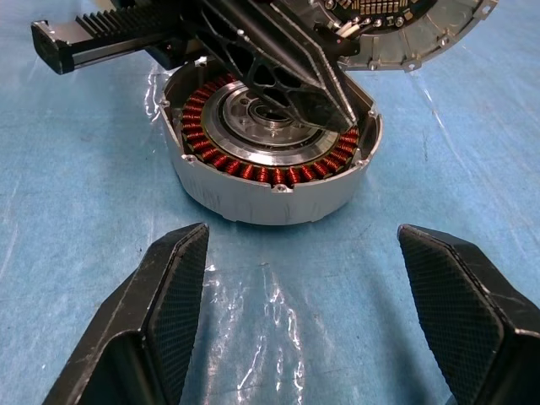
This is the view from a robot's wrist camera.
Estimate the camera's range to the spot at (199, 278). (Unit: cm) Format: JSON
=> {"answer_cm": 9.6}
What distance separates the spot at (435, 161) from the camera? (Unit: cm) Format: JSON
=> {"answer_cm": 17.7}
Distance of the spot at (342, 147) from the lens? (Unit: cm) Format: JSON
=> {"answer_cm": 14.0}
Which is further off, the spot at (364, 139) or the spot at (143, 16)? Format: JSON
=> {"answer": "spot at (364, 139)"}
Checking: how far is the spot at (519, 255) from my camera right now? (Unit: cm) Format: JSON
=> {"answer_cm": 14.8}
